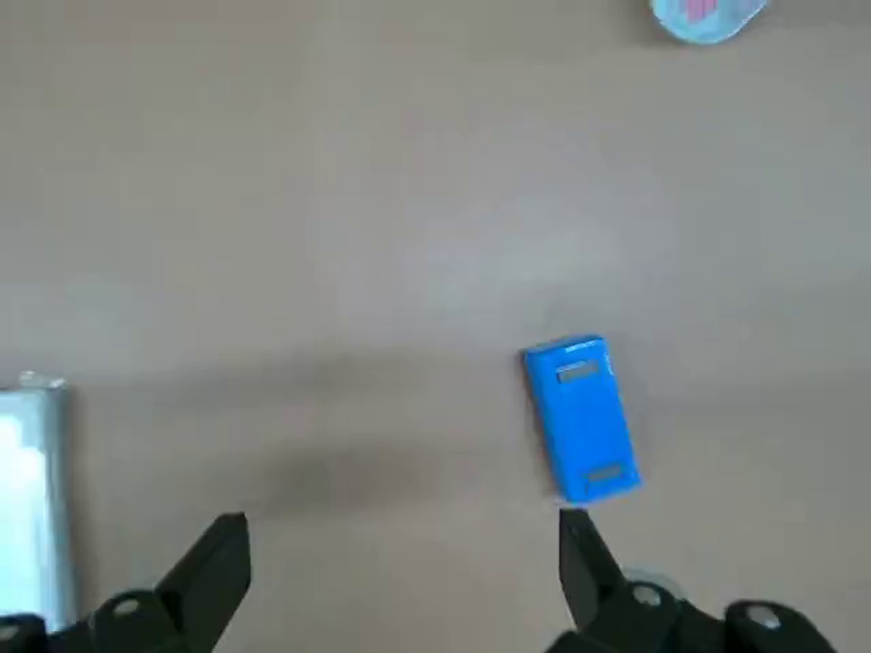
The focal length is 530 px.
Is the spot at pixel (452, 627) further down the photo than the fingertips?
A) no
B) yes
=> B
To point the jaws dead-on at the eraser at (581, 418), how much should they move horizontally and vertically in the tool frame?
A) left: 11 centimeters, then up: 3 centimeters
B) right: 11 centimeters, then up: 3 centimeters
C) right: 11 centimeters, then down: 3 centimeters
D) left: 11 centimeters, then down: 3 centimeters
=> C
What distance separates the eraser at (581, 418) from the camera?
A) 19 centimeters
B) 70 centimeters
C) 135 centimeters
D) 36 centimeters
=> D
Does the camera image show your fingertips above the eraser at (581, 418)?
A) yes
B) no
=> B
